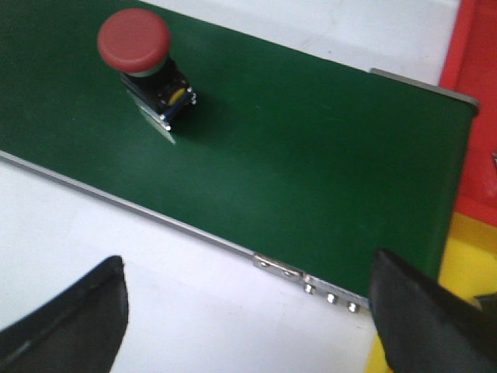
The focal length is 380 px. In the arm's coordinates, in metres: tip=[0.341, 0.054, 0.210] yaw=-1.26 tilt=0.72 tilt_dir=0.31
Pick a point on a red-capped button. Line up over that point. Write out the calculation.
Red-capped button: at (133, 35)
Going straight down, the gripper lands at: (255, 306)
Gap right in the picture: about -0.056 m
Gap up in the picture: about 0.120 m
Picture right, in the arm's axes = (cos(yaw), sin(yaw)) = (cos(-1.26), sin(-1.26)) = (0.306, -0.952)
Picture up, in the arm's axes = (-sin(yaw), cos(yaw)) = (0.952, 0.306)
Move = gap right * picture right + gap up * picture up = -0.056 * (0.306, -0.952) + 0.120 * (0.952, 0.306) = (0.097, 0.090) m
Goal = tip + move = (0.341, 0.054) + (0.097, 0.090) = (0.438, 0.144) m
Distance to move = sqrt(0.097^2 + 0.090^2) = 0.132 m
Lined up already (within 0.02 m)? 0.132 >= 0.02, so no
